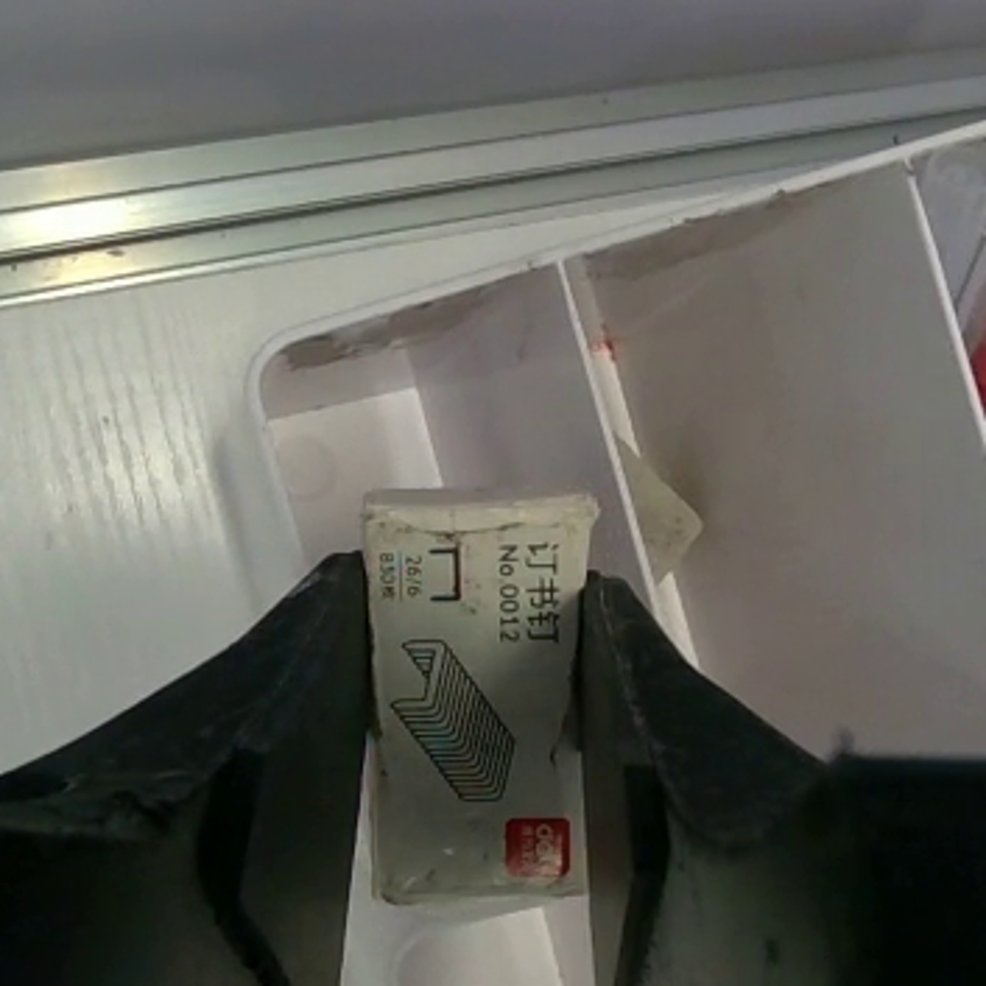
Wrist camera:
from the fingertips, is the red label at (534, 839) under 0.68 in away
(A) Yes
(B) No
(B) No
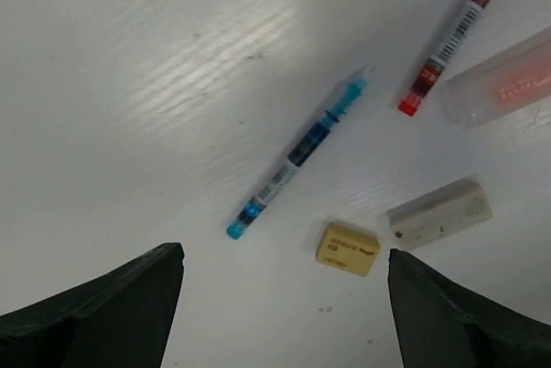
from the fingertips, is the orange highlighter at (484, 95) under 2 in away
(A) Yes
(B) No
(B) No
